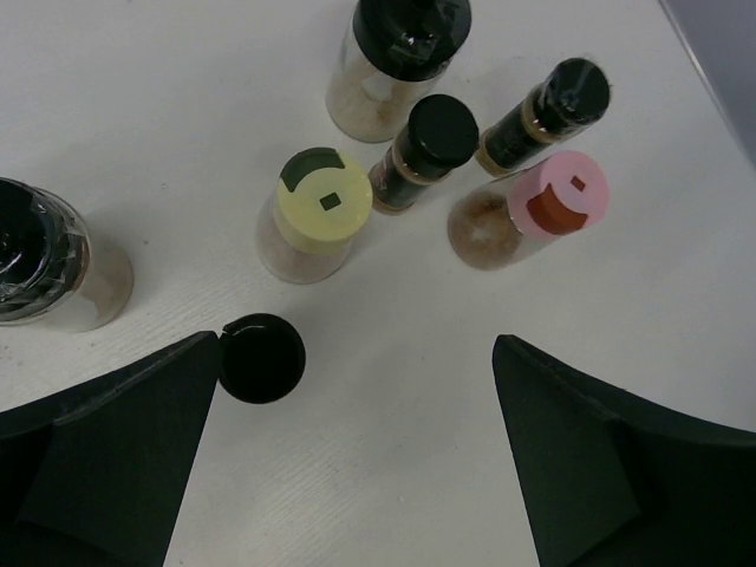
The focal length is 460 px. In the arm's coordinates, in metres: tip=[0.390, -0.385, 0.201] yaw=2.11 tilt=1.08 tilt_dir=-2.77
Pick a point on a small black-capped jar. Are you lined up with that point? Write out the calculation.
Small black-capped jar: pixel (262, 358)
Spot straight below the gripper: (288, 357)
Error right in the image ≈ -0.025 m
Error up in the image ≈ -0.003 m
Image right, in the arm's axes = (cos(yaw), sin(yaw)) = (cos(2.11), sin(2.11)) = (-0.513, 0.858)
Image up, in the arm's axes = (-sin(yaw), cos(yaw)) = (-0.858, -0.513)
Move = error right · image right + error up · image up = -0.025 · (-0.513, 0.858) + (-0.003) · (-0.858, -0.513) = (0.015, -0.020) m
New position = tip + move = (0.390, -0.385) + (0.015, -0.020) = (0.405, -0.405) m
Length of the move = √(0.015² + (-0.020)²) = 0.025 m
Lined up (within 0.02 m)? 0.025 ≥ 0.02, so no
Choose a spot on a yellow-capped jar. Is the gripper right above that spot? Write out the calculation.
Yellow-capped jar: pixel (317, 207)
Spot straight below the gripper: (288, 357)
Error right in the image ≈ -0.003 m
Error up in the image ≈ 0.067 m
Image right, in the arm's axes = (cos(yaw), sin(yaw)) = (cos(2.11), sin(2.11)) = (-0.513, 0.858)
Image up, in the arm's axes = (-sin(yaw), cos(yaw)) = (-0.858, -0.513)
Move = error right · image right + error up · image up = -0.003 · (-0.513, 0.858) + 0.067 · (-0.858, -0.513) = (-0.056, -0.037) m
New position = tip + move = (0.390, -0.385) + (-0.056, -0.037) = (0.334, -0.422) m
Length of the move = √((-0.056)² + (-0.037)²) = 0.067 m
Lined up (within 0.02 m)? 0.067 ≥ 0.02, so no
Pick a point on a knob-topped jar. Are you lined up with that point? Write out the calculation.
Knob-topped jar: pixel (402, 47)
Spot straight below the gripper: (288, 357)
Error right in the image ≈ 0.037 m
Error up in the image ≈ 0.156 m
Image right, in the arm's axes = (cos(yaw), sin(yaw)) = (cos(2.11), sin(2.11)) = (-0.513, 0.858)
Image up, in the arm's axes = (-sin(yaw), cos(yaw)) = (-0.858, -0.513)
Move = error right · image right + error up · image up = 0.037 · (-0.513, 0.858) + 0.156 · (-0.858, -0.513) = (-0.153, -0.048) m
New position = tip + move = (0.390, -0.385) + (-0.153, -0.048) = (0.237, -0.433) m
Length of the move = √((-0.153)² + (-0.048)²) = 0.160 m
Lined up (within 0.02 m)? 0.160 ≥ 0.02, so no
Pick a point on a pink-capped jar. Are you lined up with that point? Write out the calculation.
Pink-capped jar: pixel (549, 201)
Spot straight below the gripper: (288, 357)
Error right in the image ≈ 0.125 m
Error up in the image ≈ 0.084 m
Image right, in the arm's axes = (cos(yaw), sin(yaw)) = (cos(2.11), sin(2.11)) = (-0.513, 0.858)
Image up, in the arm's axes = (-sin(yaw), cos(yaw)) = (-0.858, -0.513)
Move = error right · image right + error up · image up = 0.125 · (-0.513, 0.858) + 0.084 · (-0.858, -0.513) = (-0.136, 0.064) m
New position = tip + move = (0.390, -0.385) + (-0.136, 0.064) = (0.254, -0.321) m
Length of the move = √((-0.136)² + 0.064²) = 0.150 m
Lined up (within 0.02 m)? 0.150 ≥ 0.02, so no
